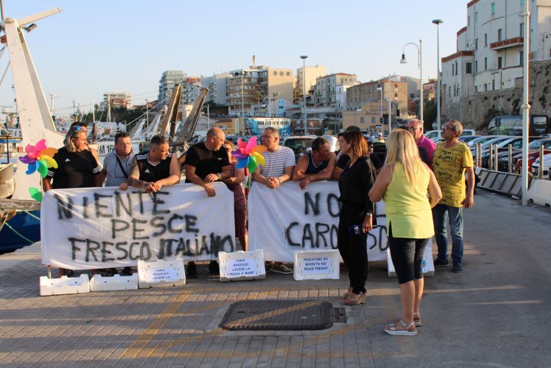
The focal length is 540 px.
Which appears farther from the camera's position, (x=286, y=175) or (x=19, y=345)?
(x=286, y=175)

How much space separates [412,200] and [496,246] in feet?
14.5

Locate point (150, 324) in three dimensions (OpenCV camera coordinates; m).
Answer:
(-1.28, 1.43, 5.54)

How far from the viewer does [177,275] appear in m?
6.96

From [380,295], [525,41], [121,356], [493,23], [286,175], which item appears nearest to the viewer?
[121,356]

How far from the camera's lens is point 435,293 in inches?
245

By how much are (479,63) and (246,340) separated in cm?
8126

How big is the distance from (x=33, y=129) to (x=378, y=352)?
11800mm

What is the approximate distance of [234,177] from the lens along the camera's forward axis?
753 centimetres

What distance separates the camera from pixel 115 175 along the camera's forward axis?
7.57 m

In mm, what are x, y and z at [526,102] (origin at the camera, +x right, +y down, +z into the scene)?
(6149, -1982, 13297)

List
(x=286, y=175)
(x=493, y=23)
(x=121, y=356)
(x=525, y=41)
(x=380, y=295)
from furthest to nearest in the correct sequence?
(x=493, y=23) > (x=525, y=41) > (x=286, y=175) > (x=380, y=295) > (x=121, y=356)

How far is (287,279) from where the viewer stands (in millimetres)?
7070

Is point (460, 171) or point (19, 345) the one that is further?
point (460, 171)

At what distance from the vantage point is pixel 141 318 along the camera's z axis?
5.71 meters

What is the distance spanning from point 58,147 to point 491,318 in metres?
11.7

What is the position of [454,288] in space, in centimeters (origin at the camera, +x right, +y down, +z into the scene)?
(212, 123, 643)

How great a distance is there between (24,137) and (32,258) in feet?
18.8

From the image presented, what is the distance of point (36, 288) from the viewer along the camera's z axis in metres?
7.09

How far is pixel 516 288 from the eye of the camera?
630 centimetres

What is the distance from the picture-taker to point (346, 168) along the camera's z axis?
5.98 metres

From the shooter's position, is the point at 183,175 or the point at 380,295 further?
the point at 183,175

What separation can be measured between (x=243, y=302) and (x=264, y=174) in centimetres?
198
